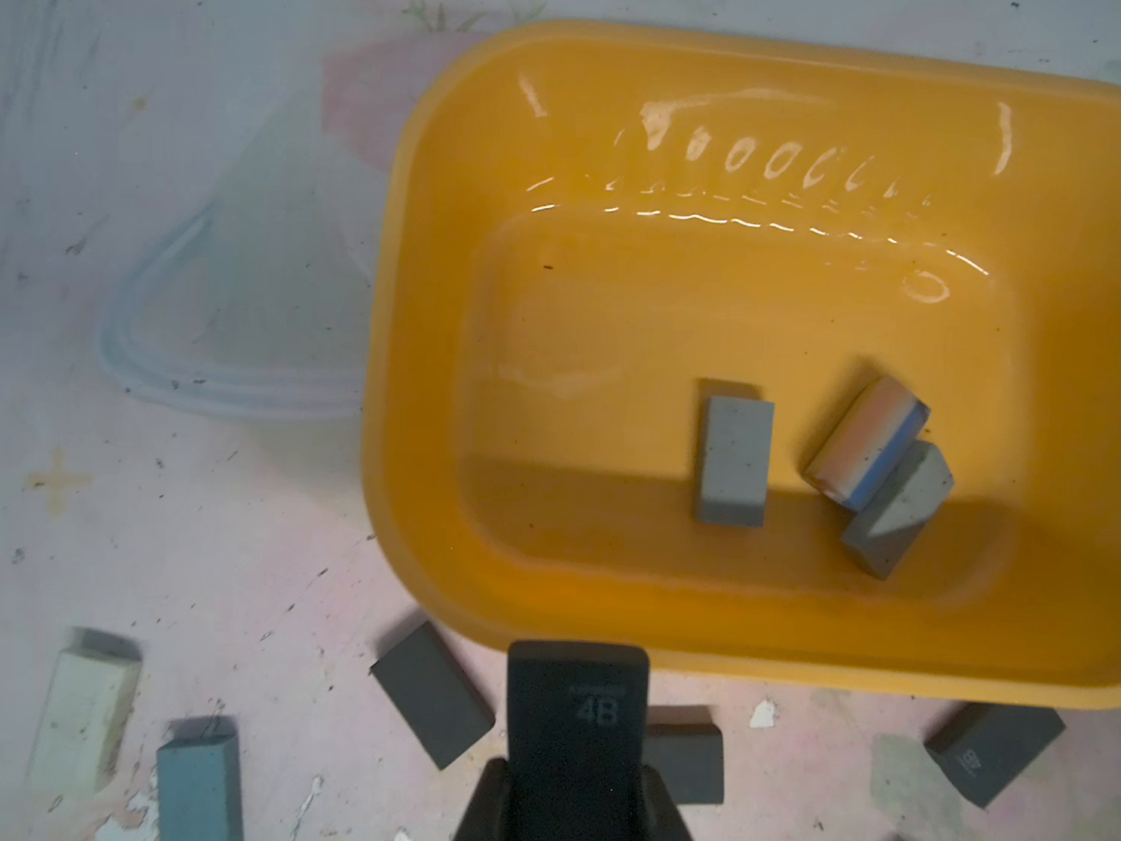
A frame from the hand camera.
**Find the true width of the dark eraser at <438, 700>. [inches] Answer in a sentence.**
That'd be about 1.1 inches.

